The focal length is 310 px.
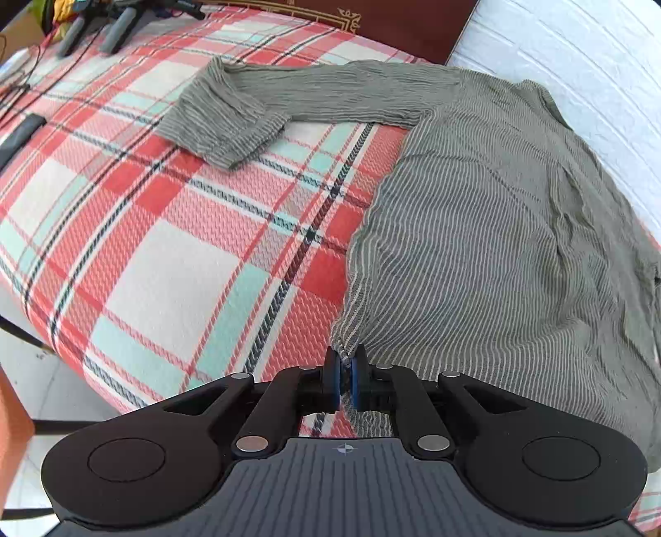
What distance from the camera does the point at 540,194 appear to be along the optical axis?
292mm

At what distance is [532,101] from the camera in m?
0.380

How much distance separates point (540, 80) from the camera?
376mm

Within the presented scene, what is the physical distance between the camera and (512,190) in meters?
0.281

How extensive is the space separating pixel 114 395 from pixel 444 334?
0.728 feet

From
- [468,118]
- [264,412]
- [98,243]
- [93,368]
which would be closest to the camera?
[264,412]

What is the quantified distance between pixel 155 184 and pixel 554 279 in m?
0.360

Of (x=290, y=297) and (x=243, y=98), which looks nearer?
(x=290, y=297)

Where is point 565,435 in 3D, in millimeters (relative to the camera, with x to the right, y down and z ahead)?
(48, 35, 47)

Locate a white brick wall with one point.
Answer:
(587,62)

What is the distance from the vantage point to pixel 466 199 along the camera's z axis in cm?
26.0

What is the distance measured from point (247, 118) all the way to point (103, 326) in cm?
21.0

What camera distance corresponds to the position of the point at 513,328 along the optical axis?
0.211 metres

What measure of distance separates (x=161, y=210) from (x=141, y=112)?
145 millimetres

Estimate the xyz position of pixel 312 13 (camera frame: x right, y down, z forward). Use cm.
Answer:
(-5.8, -47.6, 41.0)

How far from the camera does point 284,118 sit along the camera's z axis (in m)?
0.253

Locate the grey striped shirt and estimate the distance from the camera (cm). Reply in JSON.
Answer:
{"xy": [488, 231], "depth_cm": 25.0}

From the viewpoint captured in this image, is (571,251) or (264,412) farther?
(571,251)

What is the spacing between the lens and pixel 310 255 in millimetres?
210
